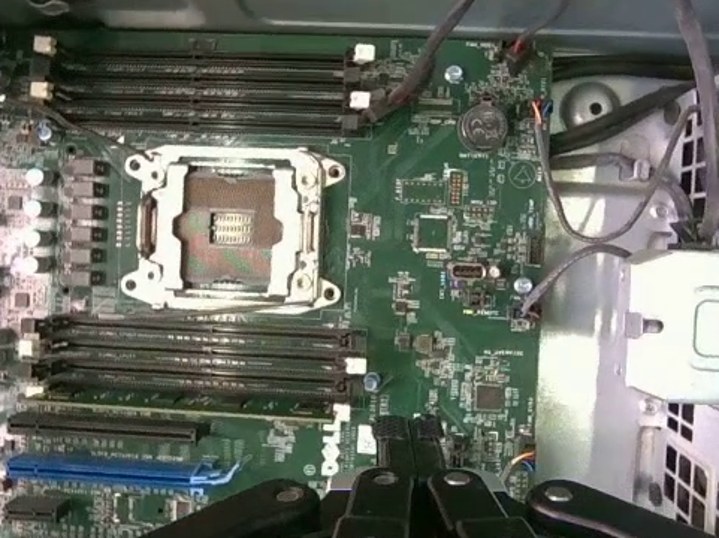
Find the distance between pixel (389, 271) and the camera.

Approx. 27.2 centimeters

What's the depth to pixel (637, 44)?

Approx. 26.2 centimeters

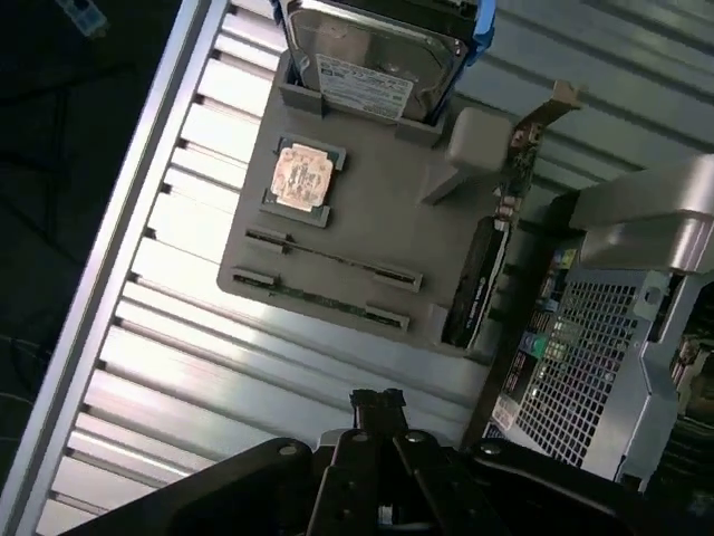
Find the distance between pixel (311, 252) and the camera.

Approx. 35.4 centimeters

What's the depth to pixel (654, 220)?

Approx. 23.5 centimeters

